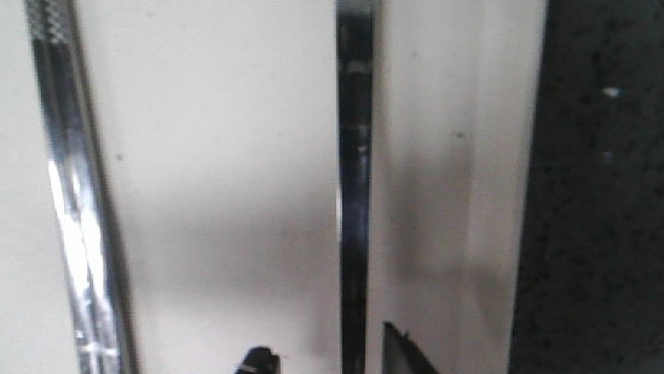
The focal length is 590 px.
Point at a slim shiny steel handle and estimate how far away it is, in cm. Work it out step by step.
Pixel: (75, 180)
Edge pixels: (59, 227), (107, 220)
Size in the image = sqrt((107 - 59)^2 + (227 - 220)^2) = 49 px
Physical size ≈ 1.2 cm
Depth = focal length * physical size / size in the image = 590 * 1.2 / 49 = 14.4 cm
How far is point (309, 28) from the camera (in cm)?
12.5
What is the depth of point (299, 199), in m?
0.136
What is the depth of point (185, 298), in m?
0.145
